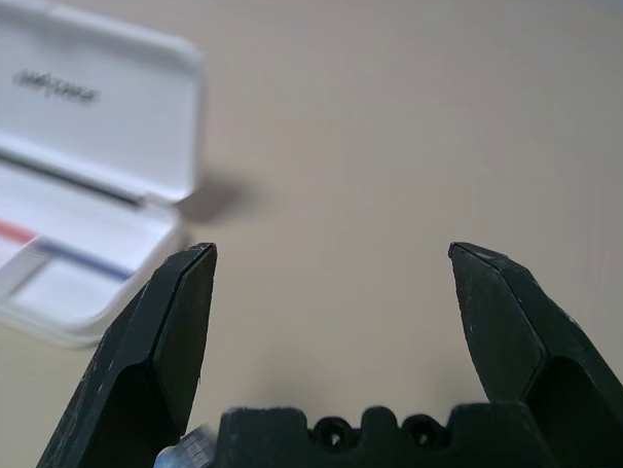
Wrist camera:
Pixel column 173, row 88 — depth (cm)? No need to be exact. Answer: I'd estimate 22 centimeters.
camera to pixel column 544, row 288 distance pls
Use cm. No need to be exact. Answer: Roughly 24 centimeters.
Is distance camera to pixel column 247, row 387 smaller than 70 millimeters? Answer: no
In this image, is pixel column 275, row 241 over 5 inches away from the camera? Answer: yes
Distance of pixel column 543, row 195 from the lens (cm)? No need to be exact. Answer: 30 centimeters or so.
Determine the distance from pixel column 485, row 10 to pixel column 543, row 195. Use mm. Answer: Around 497 millimeters, point to point.
